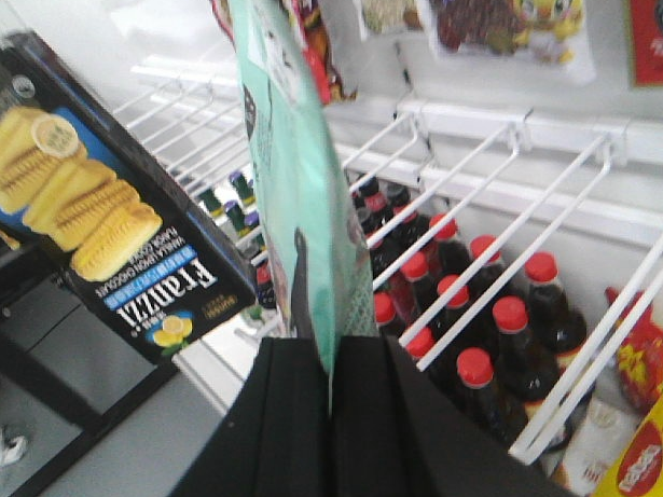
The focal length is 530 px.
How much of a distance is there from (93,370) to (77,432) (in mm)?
261

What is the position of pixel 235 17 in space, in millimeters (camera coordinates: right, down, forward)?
(-23, -55, 126)

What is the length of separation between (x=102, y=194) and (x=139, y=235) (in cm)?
3.1

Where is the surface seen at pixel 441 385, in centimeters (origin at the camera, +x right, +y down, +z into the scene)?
(11.7, 14.5, 56.5)

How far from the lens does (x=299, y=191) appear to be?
0.344 ft

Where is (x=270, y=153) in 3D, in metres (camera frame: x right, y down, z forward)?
(-0.015, -0.023, 0.130)

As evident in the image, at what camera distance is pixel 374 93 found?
0.664 meters

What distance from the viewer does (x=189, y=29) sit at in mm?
990

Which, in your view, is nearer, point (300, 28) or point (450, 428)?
point (450, 428)

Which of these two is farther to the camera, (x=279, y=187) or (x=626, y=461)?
(x=626, y=461)

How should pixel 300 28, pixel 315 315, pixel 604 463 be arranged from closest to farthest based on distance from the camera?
pixel 315 315 < pixel 300 28 < pixel 604 463

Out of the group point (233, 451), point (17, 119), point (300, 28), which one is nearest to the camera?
point (233, 451)

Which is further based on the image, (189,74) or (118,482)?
(118,482)

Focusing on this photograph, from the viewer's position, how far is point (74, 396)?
1.601 m

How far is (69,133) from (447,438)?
0.853 feet

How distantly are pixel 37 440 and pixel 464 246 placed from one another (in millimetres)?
1695

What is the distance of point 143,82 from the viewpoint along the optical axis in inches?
50.02

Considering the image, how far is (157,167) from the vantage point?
0.306 metres

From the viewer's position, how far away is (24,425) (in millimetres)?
1855

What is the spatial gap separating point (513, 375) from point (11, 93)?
52.5cm

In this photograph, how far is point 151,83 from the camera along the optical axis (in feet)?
4.063

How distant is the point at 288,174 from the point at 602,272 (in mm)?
584

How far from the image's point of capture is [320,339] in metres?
0.105
